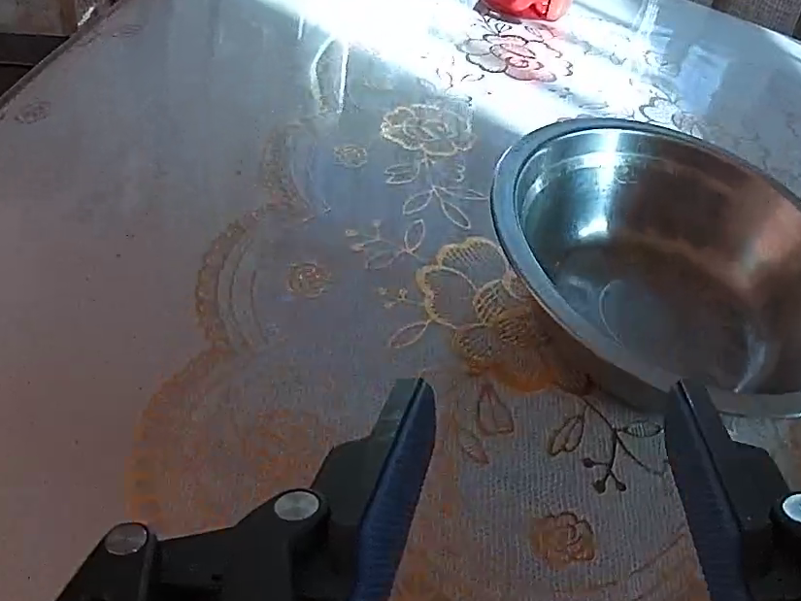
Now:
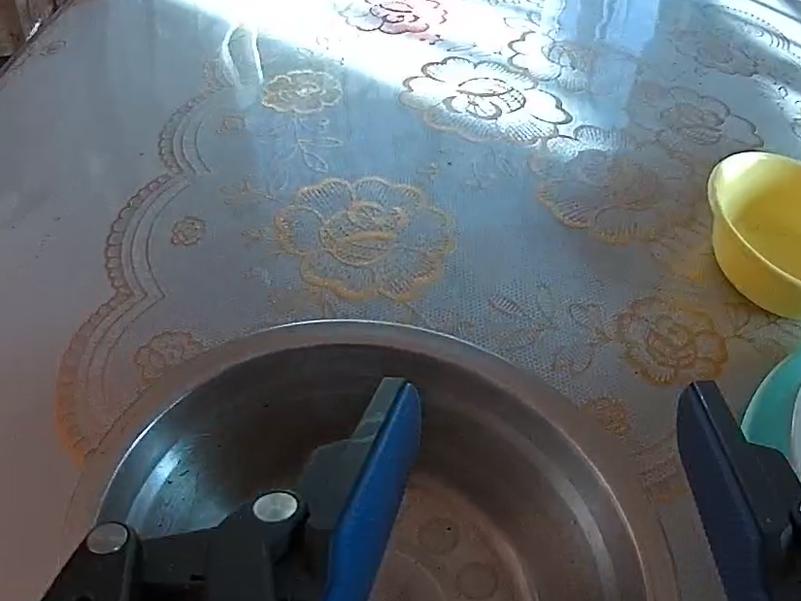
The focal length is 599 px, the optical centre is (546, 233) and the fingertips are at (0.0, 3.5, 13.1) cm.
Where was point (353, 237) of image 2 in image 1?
[512, 312]
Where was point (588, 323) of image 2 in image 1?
[766, 427]
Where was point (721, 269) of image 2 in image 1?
out of view
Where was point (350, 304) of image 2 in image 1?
[517, 393]
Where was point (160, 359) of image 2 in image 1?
[280, 445]
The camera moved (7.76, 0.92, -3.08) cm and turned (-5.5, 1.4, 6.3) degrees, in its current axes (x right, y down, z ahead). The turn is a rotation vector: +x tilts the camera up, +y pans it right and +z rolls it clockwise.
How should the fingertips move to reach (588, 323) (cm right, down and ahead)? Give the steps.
Match in image 1: (766, 427)
Lens distortion: too large to triangulate
Depth ≈ 27.8 cm
Right of the camera = (x − centre x) × depth / focal length = (588 − 546) × 27.8 / 599 = 1.9 cm
Down from the camera = (y − centre y) × depth / focal length = (323 − 233) × 27.8 / 599 = 4.2 cm
From the fingertips = (right, down, depth) − fingertips = (1.9, 4.2, 27.8) − (0.0, 3.5, 13.1) = (1.9, 0.7, 14.7) cm
Is that point where the fingertips would close? no
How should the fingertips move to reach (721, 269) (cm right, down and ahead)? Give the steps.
Match in image 1: out of view, so can't triangulate
Depth ≈ 32.4 cm
Right of the camera ≈ 9.8 cm
Down from the camera ≈ 2.0 cm
From the fingertips = (right, down, depth) − fingertips = (9.8, 2.0, 32.4) − (0.0, 3.5, 13.1) = (9.8, -1.5, 19.3) cm
Is that point where the fingertips would close? no
